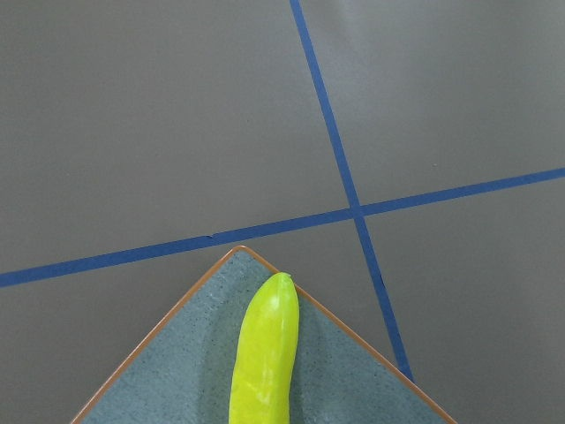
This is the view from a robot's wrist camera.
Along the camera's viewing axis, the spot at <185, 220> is 34.4 cm out.
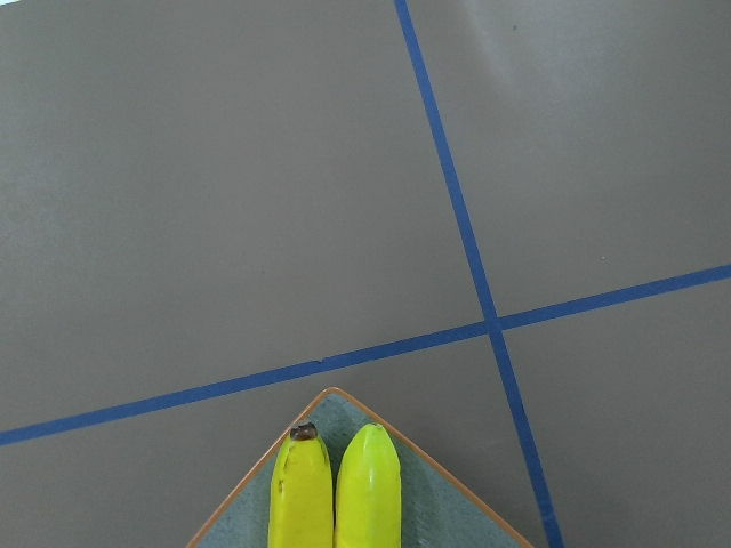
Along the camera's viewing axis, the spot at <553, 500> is 37.5 cm out.
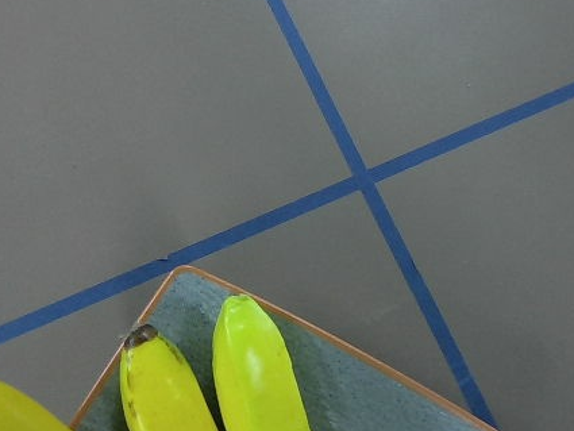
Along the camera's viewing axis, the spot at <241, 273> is 39.2 cm out.
